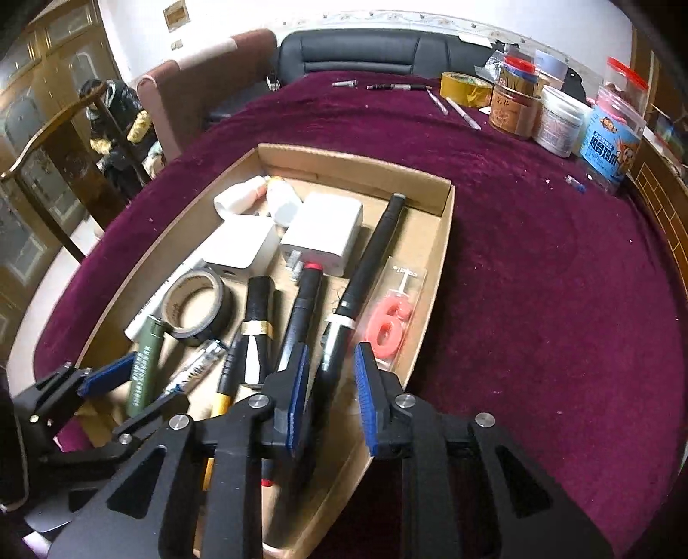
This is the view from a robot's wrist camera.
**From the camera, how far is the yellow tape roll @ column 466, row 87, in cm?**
Close to 34.5cm.

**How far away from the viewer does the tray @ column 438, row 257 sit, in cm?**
Its depth is about 15.9cm.

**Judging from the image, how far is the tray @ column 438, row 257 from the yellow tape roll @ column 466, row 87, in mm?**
I'd say 434mm.

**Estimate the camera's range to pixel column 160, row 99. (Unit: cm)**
Close to 79.4cm.

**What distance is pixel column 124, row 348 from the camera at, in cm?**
Around 17.1cm.

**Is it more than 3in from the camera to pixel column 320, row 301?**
yep

